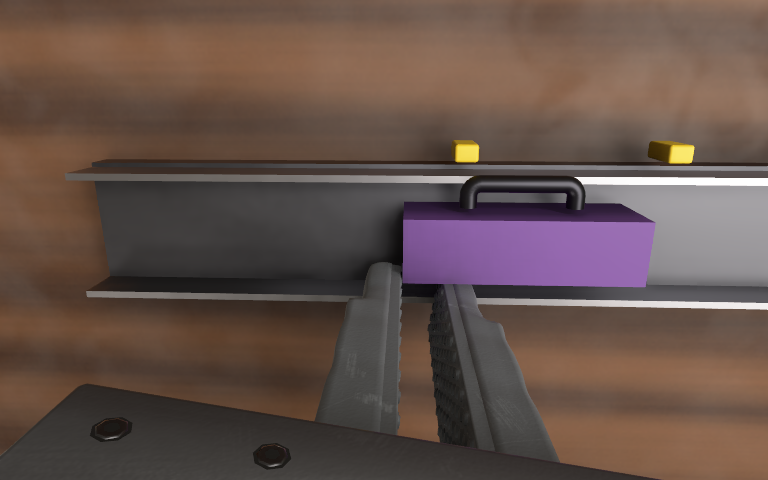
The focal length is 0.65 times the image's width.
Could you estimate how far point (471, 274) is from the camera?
168mm

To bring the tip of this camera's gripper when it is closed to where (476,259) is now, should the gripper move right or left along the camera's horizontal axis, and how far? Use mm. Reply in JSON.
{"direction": "right", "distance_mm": 19}

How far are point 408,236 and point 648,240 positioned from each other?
77 millimetres

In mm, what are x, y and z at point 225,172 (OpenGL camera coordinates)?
(-56, 24, -179)

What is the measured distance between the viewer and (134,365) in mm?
228

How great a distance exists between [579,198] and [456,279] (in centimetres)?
4.9

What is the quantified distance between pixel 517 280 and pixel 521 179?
3.4 centimetres

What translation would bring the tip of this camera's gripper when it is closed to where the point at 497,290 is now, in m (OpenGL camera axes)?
(0.031, 0.003, -0.006)

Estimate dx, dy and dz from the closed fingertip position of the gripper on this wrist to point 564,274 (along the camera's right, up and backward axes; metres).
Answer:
(0.048, 0.010, 0.018)

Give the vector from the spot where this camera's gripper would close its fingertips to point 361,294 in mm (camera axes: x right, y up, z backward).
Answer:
(-20, 1, -2)

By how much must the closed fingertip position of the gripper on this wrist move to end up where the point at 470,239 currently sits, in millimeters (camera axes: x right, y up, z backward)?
(17, 22, 20)

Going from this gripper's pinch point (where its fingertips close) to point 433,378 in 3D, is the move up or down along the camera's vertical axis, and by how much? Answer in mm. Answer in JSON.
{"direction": "down", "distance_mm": 20}

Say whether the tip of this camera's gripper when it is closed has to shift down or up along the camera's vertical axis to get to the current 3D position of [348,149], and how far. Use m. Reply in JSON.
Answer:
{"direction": "up", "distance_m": 0.057}

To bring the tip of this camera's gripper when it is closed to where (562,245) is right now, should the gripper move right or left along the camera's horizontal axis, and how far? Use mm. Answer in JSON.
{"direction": "right", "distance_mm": 47}

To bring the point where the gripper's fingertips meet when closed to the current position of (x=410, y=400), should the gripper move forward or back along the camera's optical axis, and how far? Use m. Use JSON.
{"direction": "forward", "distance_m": 0.043}

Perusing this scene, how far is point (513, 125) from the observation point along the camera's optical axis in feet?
0.625

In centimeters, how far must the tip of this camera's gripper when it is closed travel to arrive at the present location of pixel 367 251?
2.8

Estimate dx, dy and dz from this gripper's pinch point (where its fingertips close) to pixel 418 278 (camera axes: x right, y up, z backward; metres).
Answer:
(0.000, 0.009, 0.015)

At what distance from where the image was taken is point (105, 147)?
7.88 inches

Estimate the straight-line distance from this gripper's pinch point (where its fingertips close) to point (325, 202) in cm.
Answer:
5.0
